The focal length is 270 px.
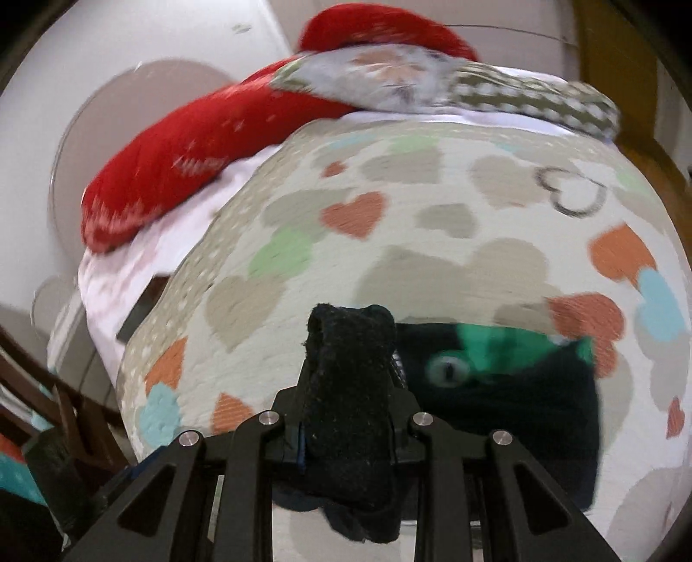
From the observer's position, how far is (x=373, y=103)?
1.642 ft

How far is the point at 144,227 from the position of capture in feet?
2.083

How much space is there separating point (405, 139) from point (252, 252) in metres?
0.322

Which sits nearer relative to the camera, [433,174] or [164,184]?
[433,174]

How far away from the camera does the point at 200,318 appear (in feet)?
1.064

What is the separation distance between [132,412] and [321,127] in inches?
26.28

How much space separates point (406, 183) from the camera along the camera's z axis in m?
0.338

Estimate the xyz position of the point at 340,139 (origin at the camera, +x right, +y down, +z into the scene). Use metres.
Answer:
(-0.003, -0.322, 0.475)

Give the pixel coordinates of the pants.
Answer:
[497,389]

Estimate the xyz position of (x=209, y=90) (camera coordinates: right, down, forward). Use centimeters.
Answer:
(-84.8, -132.2, 115.0)

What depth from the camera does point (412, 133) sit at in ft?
1.348

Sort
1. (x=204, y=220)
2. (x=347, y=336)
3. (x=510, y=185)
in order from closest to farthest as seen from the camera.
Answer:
(x=347, y=336)
(x=510, y=185)
(x=204, y=220)

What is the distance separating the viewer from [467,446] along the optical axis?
0.064 m

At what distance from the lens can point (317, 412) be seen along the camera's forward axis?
0.077 meters

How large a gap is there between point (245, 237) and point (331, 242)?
0.158 m

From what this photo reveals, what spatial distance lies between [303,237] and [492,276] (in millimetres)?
234

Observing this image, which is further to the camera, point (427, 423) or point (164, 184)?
point (164, 184)

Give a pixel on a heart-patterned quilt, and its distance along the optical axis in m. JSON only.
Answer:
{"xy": [432, 241], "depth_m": 0.271}

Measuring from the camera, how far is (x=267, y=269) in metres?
0.331
